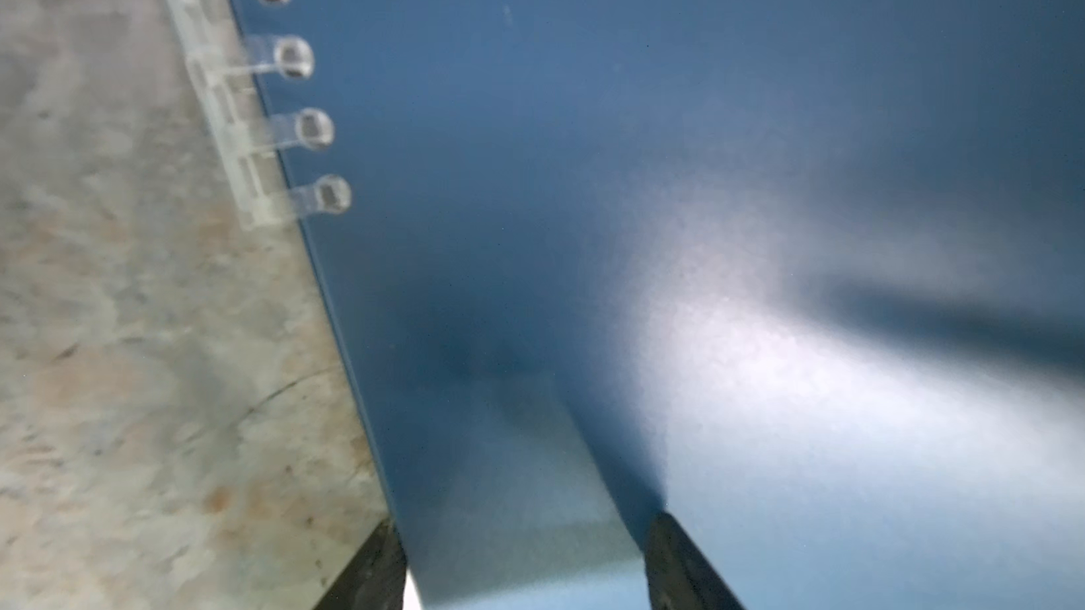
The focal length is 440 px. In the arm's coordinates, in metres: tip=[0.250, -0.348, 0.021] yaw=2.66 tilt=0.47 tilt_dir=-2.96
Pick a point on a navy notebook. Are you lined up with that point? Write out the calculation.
Navy notebook: pixel (805, 147)
Going straight down, the gripper lands at: (518, 509)
Gap right in the image ~ 0.038 m
Gap up in the image ~ 0.073 m
Image right, in the arm's axes = (cos(yaw), sin(yaw)) = (cos(2.66), sin(2.66)) = (-0.886, 0.463)
Image up, in the arm's axes = (-sin(yaw), cos(yaw)) = (-0.463, -0.886)
Move = gap right * image right + gap up * image up = 0.038 * (-0.886, 0.463) + 0.073 * (-0.463, -0.886) = (-0.067, -0.047) m
New position = tip + move = (0.250, -0.348) + (-0.067, -0.047) = (0.183, -0.395) m
Distance to move = sqrt((-0.067)**2 + (-0.047)**2) = 0.082 m
Lined up (within 0.02 m)? 0.082 >= 0.02, so no
